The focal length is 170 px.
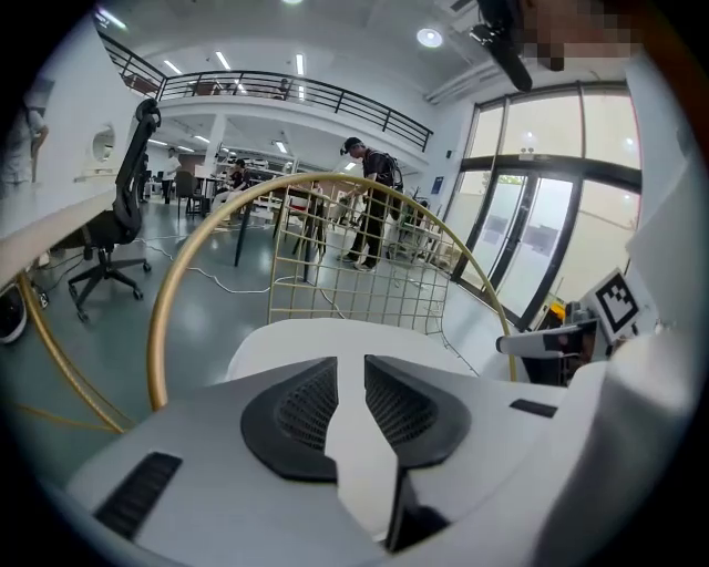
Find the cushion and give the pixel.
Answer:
(332, 338)

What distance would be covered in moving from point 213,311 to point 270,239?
163.9 cm

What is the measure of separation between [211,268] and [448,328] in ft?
6.854

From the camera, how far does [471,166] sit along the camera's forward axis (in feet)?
8.863

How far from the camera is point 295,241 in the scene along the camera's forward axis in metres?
2.406

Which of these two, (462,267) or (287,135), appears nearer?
(462,267)

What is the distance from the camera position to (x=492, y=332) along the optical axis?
154.3cm

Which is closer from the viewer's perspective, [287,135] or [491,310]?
[491,310]

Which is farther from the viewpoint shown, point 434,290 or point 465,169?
point 465,169

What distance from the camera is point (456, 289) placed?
2.722 meters

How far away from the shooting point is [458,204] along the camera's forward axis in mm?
3163

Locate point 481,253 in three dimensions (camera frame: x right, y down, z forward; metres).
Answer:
(2.357, -0.511, 2.601)

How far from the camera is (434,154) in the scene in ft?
11.160

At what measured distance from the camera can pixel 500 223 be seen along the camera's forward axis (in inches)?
88.15

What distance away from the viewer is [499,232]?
7.427 feet

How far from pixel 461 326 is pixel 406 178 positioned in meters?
4.756

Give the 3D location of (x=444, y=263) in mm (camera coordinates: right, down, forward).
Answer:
(2106, -409, 3525)

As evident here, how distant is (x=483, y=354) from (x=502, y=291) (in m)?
1.733
